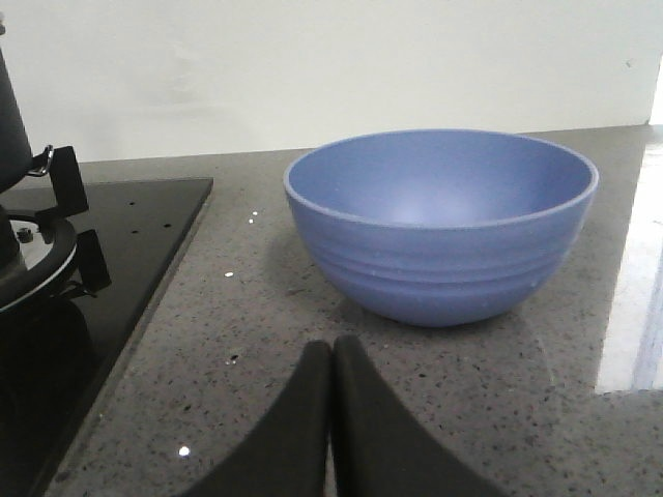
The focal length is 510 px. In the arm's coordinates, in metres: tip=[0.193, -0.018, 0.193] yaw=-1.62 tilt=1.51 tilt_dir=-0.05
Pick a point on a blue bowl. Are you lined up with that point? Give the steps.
Blue bowl: at (436, 227)
Where the gripper would land if lowered straight down: below the image
Offset right in the image ≈ 0.038 m
Offset up in the image ≈ 0.080 m
Image right, in the arm's axes = (cos(yaw), sin(yaw)) = (cos(-1.62), sin(-1.62)) = (-0.049, -0.999)
Image up, in the arm's axes = (-sin(yaw), cos(yaw)) = (0.999, -0.049)
Move = offset right · image right + offset up · image up = 0.038 · (-0.049, -0.999) + 0.080 · (0.999, -0.049) = (0.078, -0.042) m
New position = tip + move = (0.193, -0.018) + (0.078, -0.042) = (0.271, -0.060) m
Distance to move = √(0.078² + (-0.042)²) = 0.089 m
Lined up (within 0.02 m)? 0.089 ≥ 0.02, so no
